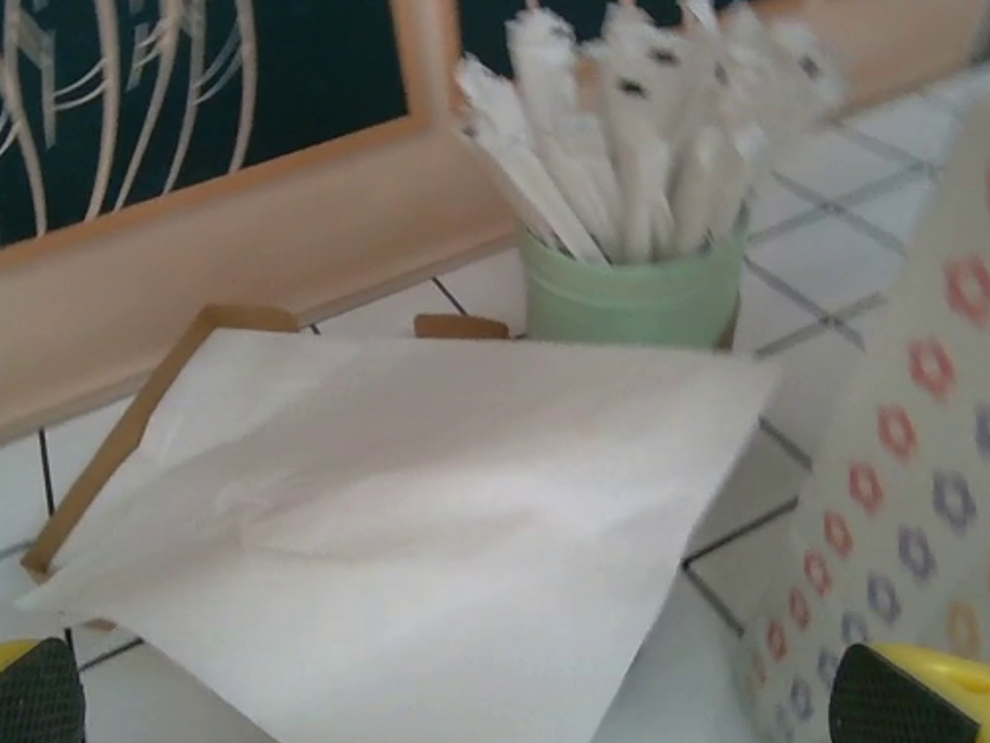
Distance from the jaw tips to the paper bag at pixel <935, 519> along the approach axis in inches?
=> 3.4 inches
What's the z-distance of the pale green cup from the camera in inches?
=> 13.2 inches
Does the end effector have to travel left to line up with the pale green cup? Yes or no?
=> No
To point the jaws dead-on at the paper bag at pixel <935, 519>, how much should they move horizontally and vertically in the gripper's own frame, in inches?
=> Right: 4.6 inches, down: 1.5 inches
